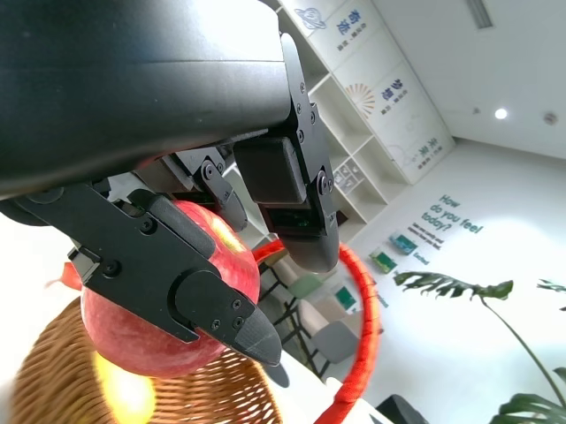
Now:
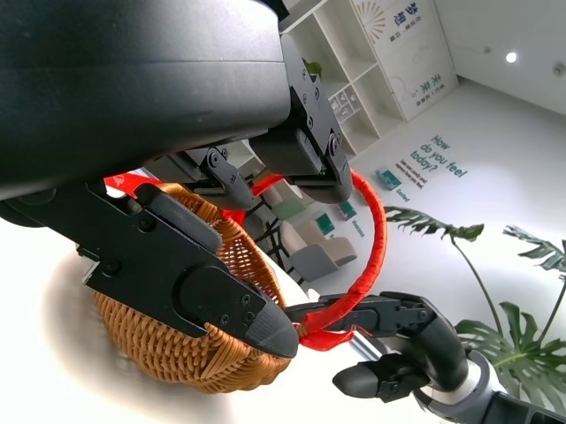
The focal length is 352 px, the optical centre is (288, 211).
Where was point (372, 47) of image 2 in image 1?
[366, 121]
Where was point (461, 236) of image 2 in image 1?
[491, 295]
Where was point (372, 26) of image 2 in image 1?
[363, 104]
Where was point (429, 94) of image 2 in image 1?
[429, 157]
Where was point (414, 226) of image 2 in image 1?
[438, 290]
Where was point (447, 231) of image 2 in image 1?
[474, 292]
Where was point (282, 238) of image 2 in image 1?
[302, 318]
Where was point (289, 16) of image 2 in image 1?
hidden
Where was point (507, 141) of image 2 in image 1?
[516, 192]
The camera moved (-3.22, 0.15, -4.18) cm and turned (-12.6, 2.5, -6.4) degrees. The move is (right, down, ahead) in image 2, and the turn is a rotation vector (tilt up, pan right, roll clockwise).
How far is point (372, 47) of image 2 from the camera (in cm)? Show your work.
In image 1: (366, 121)
Lens distortion: small
With the camera's turn undone = (366, 121) rotated by (12.6, -2.5, 6.4) degrees = (371, 43)
Shift in y = 43 - 47 = -4 px, too small to triangulate
Depth ~ 347.7 cm
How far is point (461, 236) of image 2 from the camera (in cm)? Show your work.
In image 1: (491, 295)
Lens distortion: small
With the camera's turn undone = (491, 295) rotated by (12.6, -2.5, 6.4) degrees = (459, 235)
Shift in x = 459 - 461 = -2 px, too small to triangulate
Depth ~ 198.6 cm
